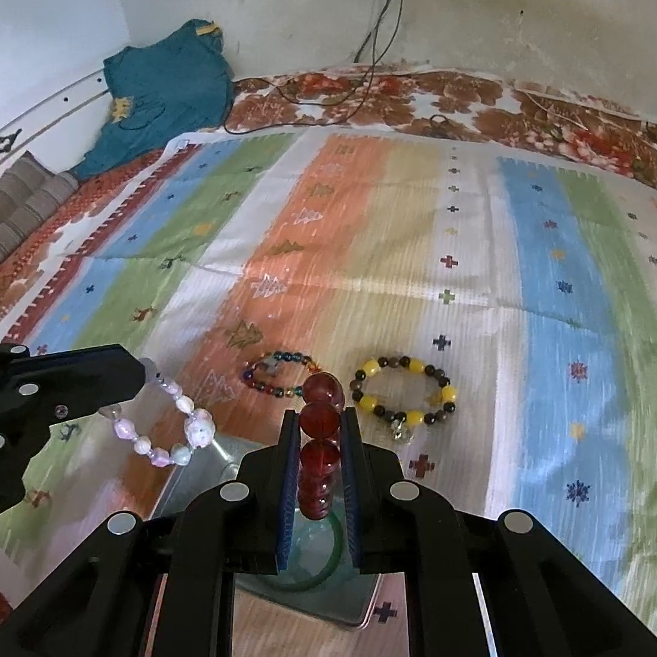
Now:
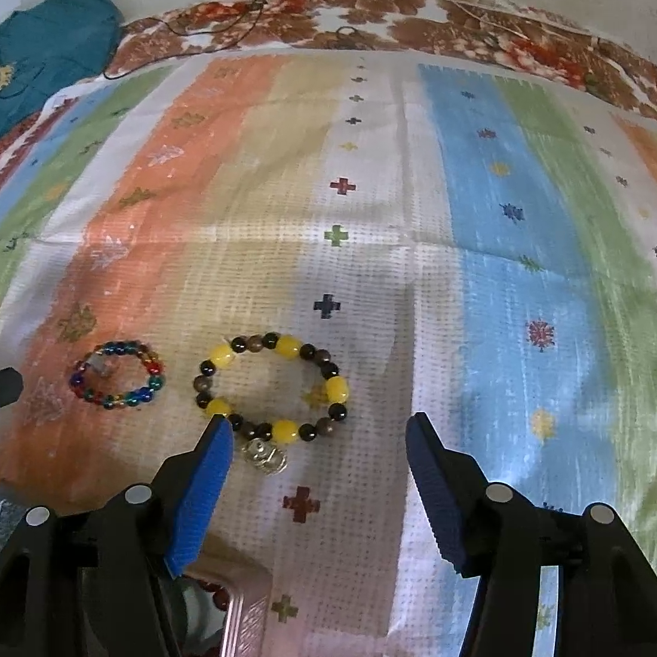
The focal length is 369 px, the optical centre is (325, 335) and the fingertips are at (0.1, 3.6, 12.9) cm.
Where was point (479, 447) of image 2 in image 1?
[534, 440]
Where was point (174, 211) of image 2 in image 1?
[324, 264]
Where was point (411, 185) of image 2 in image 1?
[495, 266]
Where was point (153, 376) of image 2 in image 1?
[315, 378]
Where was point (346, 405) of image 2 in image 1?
[454, 403]
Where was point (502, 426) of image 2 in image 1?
[550, 429]
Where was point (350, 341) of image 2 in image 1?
[456, 366]
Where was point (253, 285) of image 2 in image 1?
[390, 325]
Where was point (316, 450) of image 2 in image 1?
[433, 431]
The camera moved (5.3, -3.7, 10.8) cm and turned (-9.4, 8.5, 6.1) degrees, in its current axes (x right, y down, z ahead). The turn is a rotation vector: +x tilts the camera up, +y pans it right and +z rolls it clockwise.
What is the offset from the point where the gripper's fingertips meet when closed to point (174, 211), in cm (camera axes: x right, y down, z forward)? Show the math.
In image 1: (324, 264)
Lens distortion: too large to triangulate
Depth: about 27.7 cm
Right of the camera: about -12.6 cm
Down from the camera: about -10.3 cm
Offset = (right, down, depth) - fingertips = (-12.6, -10.3, 27.7) - (0.1, 3.6, 12.9) = (-12.7, -13.9, 14.8) cm
Is that point where the fingertips would close? no
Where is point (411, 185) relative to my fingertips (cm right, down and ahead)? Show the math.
In image 1: (495, 266)
Lens distortion: too large to triangulate
Depth: about 27.3 cm
Right of the camera: about 6.9 cm
Down from the camera: about -12.0 cm
Offset = (right, down, depth) - fingertips = (6.9, -12.0, 27.3) - (0.1, 3.6, 12.9) = (6.8, -15.6, 14.4) cm
Is that point where the fingertips would close? no
